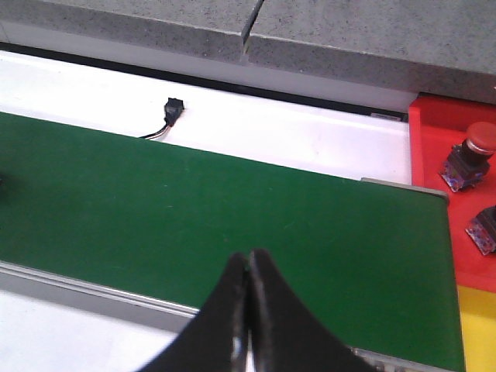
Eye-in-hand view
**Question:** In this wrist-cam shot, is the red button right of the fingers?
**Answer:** Yes.

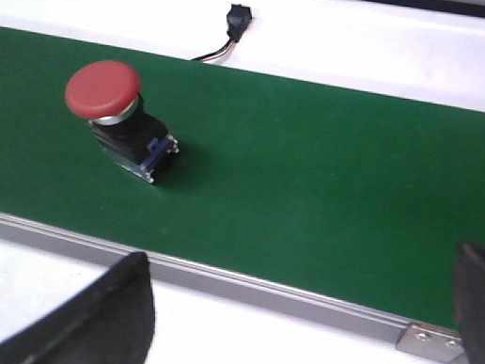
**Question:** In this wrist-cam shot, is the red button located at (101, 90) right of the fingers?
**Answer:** No.

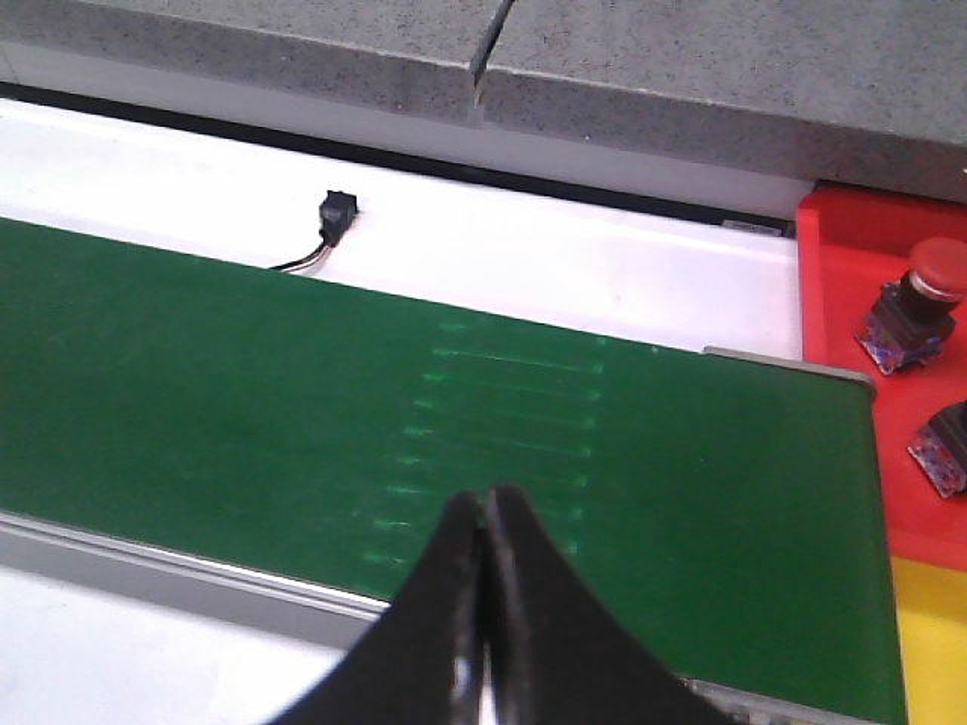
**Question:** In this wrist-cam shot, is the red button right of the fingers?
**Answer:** Yes.

